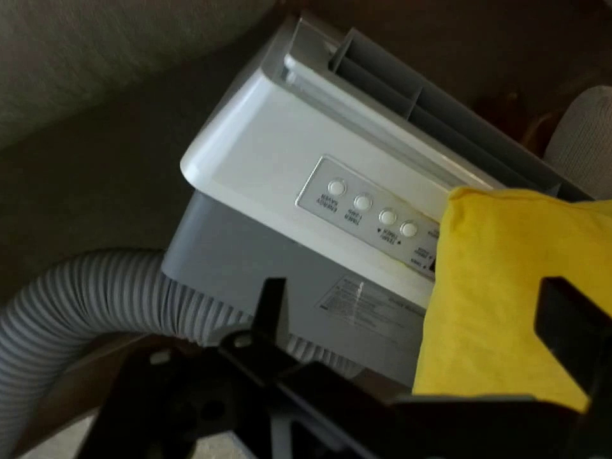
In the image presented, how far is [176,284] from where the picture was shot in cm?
63.1

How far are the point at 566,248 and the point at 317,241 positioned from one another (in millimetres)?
178

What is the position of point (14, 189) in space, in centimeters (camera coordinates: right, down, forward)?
(-69.0, -9.6, 114.4)

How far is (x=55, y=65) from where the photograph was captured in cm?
47.5

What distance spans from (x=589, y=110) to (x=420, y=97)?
0.480m

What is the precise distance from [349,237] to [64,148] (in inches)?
37.74

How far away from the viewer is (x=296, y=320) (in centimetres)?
46.7

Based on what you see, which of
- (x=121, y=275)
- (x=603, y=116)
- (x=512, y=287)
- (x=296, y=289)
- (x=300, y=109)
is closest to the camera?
(x=512, y=287)

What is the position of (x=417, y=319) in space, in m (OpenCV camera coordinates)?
(0.107, 0.086, 0.441)

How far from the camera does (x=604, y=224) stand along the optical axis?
0.311 m

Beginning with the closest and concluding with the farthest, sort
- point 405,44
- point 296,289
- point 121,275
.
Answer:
point 296,289 → point 121,275 → point 405,44

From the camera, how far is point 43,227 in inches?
46.76

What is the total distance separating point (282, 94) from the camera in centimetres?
35.5

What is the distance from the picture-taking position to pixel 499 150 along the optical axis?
453 mm

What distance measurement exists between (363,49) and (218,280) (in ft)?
0.817

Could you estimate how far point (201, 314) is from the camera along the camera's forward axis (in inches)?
24.83

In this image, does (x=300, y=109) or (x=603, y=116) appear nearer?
(x=300, y=109)

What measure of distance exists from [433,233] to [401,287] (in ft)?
0.173

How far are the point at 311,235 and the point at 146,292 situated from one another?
33.7 centimetres

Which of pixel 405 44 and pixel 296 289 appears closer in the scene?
pixel 296 289

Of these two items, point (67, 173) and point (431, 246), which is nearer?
point (431, 246)

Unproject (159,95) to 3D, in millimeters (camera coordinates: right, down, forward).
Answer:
(-328, -300, 1064)

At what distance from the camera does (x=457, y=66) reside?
1.101m
